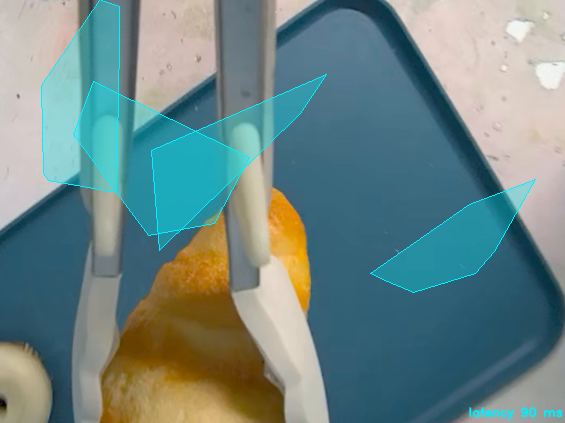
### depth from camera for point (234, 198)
Approximately 9.5 centimetres

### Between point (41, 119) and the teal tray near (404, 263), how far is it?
Approximately 26.2 centimetres

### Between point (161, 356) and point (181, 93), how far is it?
Approximately 24.2 centimetres

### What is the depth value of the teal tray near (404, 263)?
Approximately 38.9 centimetres

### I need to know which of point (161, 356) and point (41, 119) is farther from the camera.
Point (41, 119)

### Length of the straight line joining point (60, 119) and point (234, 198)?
Approximately 29.3 centimetres

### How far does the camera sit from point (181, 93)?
Approximately 35.5 centimetres

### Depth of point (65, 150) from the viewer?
Approximately 34.8 centimetres

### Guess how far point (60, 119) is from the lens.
Approximately 34.5 centimetres

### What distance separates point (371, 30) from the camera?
Approximately 36.6 centimetres

